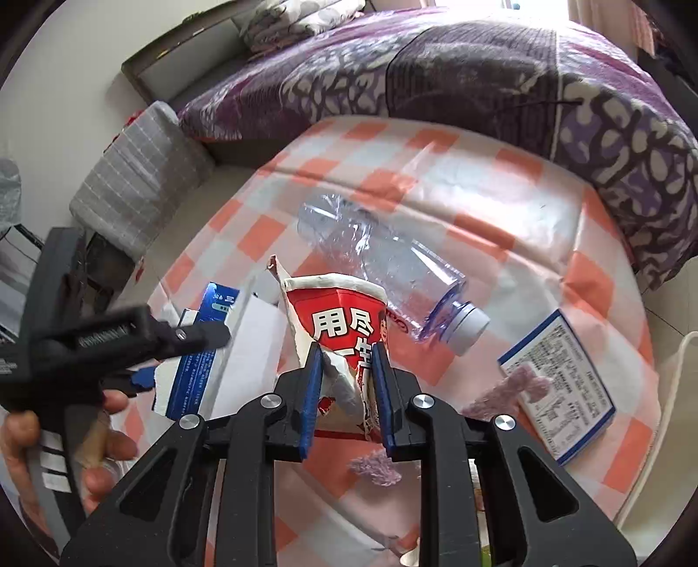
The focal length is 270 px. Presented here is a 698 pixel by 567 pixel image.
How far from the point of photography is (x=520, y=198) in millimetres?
212

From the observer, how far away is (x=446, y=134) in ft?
0.96

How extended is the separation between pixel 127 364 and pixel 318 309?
0.10m

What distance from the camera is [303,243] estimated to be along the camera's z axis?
0.917ft

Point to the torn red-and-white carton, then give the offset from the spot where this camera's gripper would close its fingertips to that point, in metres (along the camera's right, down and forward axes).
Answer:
[340,332], offset (-0.005, -0.016, -0.010)

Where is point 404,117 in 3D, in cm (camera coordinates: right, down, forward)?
(8.5, -26.0, 35.2)

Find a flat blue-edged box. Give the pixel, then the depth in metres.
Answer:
(563,384), 0.117 metres

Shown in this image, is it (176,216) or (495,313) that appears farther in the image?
(176,216)

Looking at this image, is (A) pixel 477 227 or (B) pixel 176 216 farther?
(B) pixel 176 216

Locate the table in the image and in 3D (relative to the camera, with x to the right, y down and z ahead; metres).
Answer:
[502, 192], at (0.150, -0.090, 0.221)

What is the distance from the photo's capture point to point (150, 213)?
0.99 metres

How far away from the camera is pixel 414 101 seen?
0.32 meters

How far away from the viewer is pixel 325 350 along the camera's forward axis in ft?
0.37

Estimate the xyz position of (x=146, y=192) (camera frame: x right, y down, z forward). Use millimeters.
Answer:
(-939, -429, 933)

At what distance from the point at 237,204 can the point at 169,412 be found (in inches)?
12.05

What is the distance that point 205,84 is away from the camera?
1.10 meters

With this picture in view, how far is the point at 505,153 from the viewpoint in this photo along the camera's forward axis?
0.820 feet

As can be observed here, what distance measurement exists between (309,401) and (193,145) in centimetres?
136.9

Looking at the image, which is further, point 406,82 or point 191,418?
point 406,82

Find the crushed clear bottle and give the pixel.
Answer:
[384,271]

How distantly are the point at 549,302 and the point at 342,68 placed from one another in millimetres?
484
